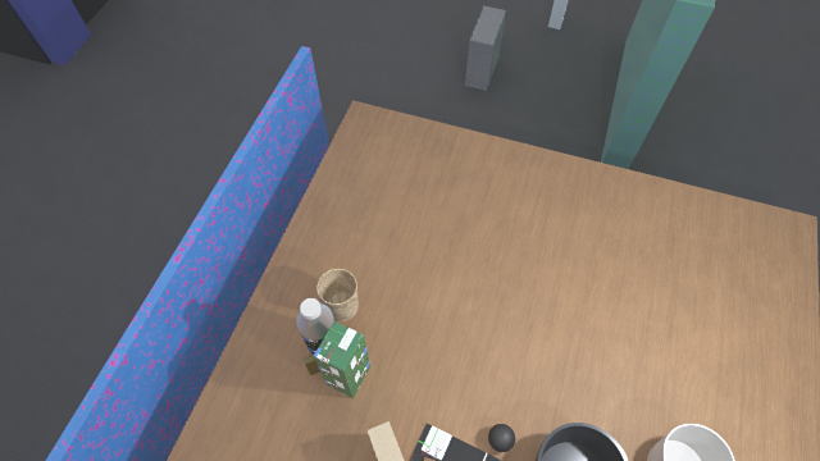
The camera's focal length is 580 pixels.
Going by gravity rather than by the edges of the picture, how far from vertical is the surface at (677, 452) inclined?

90°.

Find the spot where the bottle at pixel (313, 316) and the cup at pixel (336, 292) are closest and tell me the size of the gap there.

0.5 inches.

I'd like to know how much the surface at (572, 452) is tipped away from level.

0°.

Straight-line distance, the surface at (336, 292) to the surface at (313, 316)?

7.3 inches.

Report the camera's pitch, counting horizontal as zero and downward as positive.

59°.

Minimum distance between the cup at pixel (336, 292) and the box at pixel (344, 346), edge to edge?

2.2 inches.

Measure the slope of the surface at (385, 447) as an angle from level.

0°.

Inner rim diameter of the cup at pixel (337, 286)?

2.5 inches.

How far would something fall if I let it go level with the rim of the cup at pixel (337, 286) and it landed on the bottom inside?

3.3 inches.

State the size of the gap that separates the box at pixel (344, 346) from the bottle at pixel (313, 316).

0.5 inches.

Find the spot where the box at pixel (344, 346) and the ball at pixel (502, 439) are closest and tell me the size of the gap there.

8.8 inches.

